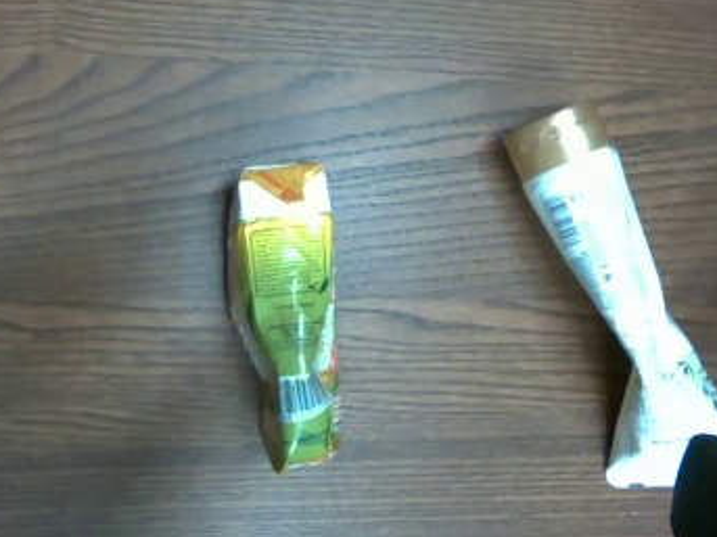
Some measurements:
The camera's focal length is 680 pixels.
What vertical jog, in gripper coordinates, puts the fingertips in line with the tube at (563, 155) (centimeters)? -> down by 3.6
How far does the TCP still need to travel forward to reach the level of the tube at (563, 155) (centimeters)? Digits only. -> 23.6
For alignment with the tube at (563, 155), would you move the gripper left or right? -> right
